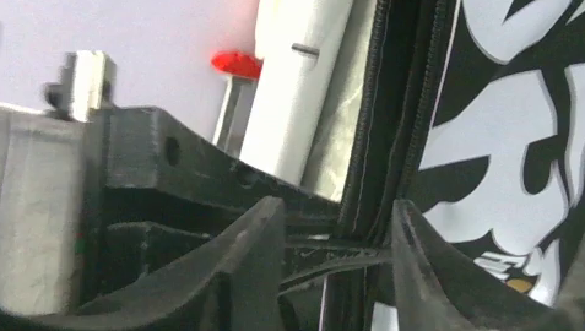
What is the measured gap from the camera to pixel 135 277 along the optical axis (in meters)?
0.12

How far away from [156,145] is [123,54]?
49.8 cm

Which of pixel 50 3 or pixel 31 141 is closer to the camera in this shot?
pixel 31 141

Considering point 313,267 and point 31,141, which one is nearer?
point 31,141

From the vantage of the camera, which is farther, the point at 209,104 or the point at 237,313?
the point at 209,104

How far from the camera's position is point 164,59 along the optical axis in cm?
61.8

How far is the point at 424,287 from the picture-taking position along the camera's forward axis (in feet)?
0.27

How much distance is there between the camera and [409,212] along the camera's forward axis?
127mm

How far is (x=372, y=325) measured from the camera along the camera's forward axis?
0.24 meters

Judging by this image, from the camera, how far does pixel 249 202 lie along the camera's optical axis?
16.7 cm

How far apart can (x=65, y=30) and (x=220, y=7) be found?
0.535 ft

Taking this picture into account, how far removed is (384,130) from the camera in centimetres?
15.5

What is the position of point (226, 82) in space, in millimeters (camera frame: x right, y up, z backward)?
(-79, 102, -665)

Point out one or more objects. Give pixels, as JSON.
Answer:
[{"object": "white-lettered bag", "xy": [526, 96]}]

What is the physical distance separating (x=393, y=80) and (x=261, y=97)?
370 millimetres

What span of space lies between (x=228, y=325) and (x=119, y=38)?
54.9 centimetres

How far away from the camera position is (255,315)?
11.0 cm

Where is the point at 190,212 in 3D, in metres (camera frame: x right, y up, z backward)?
(-0.026, -0.012, -0.145)
